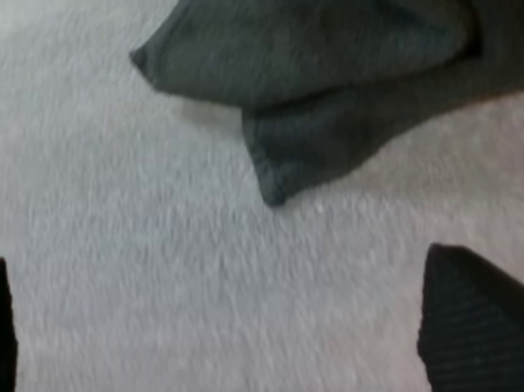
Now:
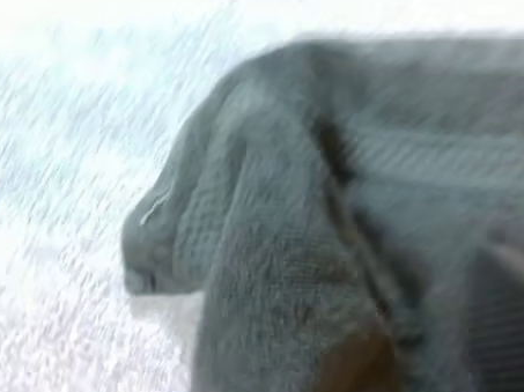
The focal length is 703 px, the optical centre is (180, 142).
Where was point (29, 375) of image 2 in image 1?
out of view
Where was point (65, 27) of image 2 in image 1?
out of view
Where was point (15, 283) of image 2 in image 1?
out of view
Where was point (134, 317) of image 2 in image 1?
out of view
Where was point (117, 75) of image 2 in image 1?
out of view
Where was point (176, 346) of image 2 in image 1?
out of view
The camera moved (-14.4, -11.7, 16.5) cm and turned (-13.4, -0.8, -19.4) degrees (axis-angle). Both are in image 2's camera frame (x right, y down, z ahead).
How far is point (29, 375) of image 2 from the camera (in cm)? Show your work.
In image 1: out of view, so can't triangulate
Depth by eye ≈ 35.6 cm
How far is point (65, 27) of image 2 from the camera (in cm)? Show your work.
In image 1: out of view, so can't triangulate
Depth by eye ≈ 42.8 cm
